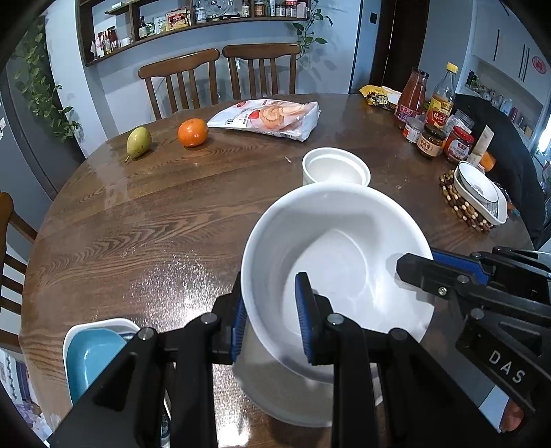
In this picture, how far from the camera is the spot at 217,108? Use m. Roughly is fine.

~0.49 meters

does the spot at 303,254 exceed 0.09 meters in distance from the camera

yes

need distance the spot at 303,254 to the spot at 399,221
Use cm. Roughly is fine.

~7 centimeters

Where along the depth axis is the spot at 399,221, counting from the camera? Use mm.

~121 millimeters

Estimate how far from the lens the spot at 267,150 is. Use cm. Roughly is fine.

~36 centimeters

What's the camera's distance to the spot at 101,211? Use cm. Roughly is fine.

~27 centimeters

